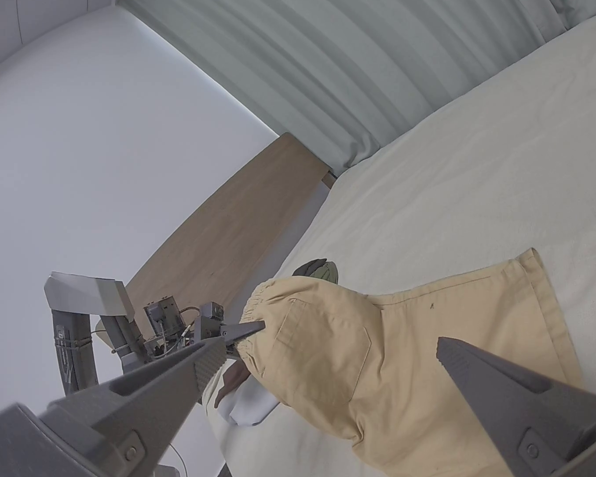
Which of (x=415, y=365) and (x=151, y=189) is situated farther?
(x=151, y=189)

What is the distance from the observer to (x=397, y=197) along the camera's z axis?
0.621 meters

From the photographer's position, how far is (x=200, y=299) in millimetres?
951

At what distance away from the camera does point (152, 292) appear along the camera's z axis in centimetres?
88.2

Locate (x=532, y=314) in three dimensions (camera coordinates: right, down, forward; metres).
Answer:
(0.223, 0.079, 0.146)

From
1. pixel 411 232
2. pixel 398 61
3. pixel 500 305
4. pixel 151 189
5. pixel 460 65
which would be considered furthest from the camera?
pixel 151 189

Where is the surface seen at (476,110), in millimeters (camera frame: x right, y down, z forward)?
(582, -426, 551)

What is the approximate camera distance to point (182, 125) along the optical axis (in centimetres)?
119.6

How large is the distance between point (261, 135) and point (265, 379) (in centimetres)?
144.8

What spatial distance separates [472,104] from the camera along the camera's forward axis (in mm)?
598

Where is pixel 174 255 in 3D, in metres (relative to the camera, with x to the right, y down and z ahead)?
(-0.548, 0.077, 0.964)

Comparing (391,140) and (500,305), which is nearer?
(500,305)

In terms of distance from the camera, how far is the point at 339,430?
0.771 ft

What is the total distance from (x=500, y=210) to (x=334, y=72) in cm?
111.4

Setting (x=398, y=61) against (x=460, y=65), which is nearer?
(x=460, y=65)

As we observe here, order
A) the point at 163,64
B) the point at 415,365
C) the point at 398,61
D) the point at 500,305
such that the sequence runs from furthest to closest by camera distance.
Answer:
the point at 163,64 > the point at 398,61 > the point at 415,365 > the point at 500,305

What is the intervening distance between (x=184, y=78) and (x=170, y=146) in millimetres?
564

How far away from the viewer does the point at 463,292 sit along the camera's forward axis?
0.248 meters

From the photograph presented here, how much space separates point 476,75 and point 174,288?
1594 millimetres

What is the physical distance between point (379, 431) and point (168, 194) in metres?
1.223

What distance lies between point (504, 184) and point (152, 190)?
4.371 feet

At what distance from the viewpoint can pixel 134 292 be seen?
2.797 feet

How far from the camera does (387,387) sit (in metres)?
0.247
